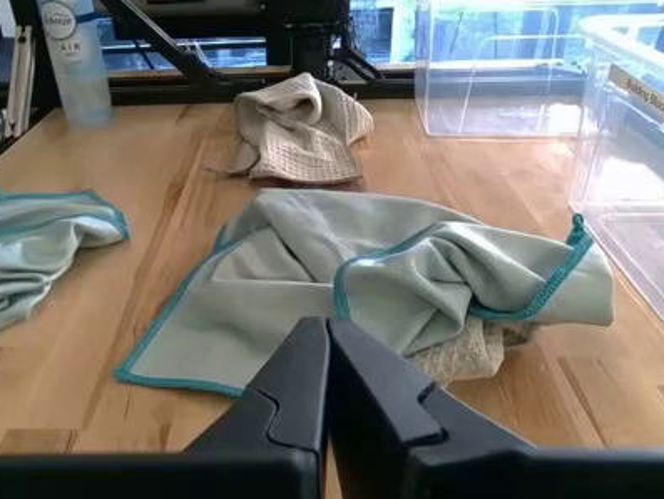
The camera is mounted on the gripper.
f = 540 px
Relative to the camera, pixel column 35, row 372 sits at a depth of 30.9 centimeters.
The z-distance from the camera to pixel column 134, row 312 is 35.8 centimeters.
Going straight from pixel column 653, row 141 to pixel column 29, row 14 covers 68.6 centimeters.
Pixel column 29, row 14 lies at roughly 64.0 centimeters from the camera.
The Euclidean distance from pixel column 126, row 166 to pixel column 255, row 84 measures 26.0 centimeters.
Measured from the camera, the closer of pixel column 255, row 84 and pixel column 126, row 166 is pixel column 126, row 166.
The estimated depth of pixel column 393, row 71 from the camera is 76.7 centimeters.
